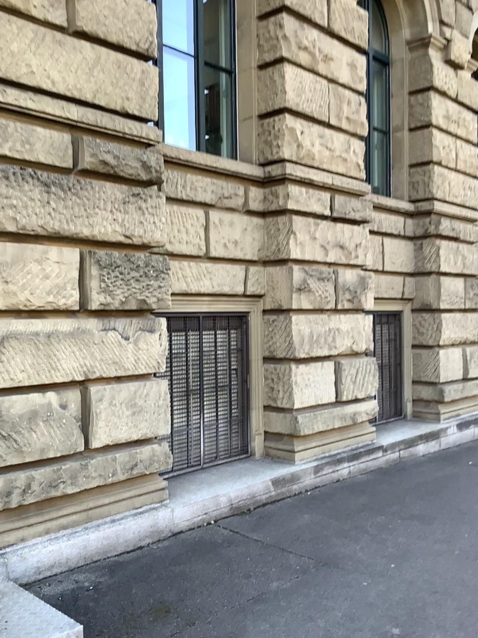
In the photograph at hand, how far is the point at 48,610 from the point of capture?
3.11m

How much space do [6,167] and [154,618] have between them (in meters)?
2.95

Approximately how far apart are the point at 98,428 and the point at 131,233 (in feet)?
4.94

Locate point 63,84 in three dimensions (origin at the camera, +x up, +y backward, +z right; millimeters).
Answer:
(1676, -4481, -1258)

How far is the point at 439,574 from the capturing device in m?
4.06

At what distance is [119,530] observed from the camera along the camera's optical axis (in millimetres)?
4577

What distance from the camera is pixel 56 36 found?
14.6ft

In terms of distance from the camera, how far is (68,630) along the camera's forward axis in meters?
2.95

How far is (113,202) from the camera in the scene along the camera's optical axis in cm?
475

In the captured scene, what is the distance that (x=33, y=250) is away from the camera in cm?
423

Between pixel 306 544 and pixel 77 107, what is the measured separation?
357 cm

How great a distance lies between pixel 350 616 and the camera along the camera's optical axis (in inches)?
139

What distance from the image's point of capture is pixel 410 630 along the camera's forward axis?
3373 millimetres

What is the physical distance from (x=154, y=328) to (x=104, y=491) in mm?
1289

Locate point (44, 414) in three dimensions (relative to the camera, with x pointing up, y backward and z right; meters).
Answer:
(-0.65, -4.31, -1.33)

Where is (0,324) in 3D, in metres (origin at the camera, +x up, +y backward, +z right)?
(-0.04, -4.09, -1.55)

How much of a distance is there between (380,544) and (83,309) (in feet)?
8.94
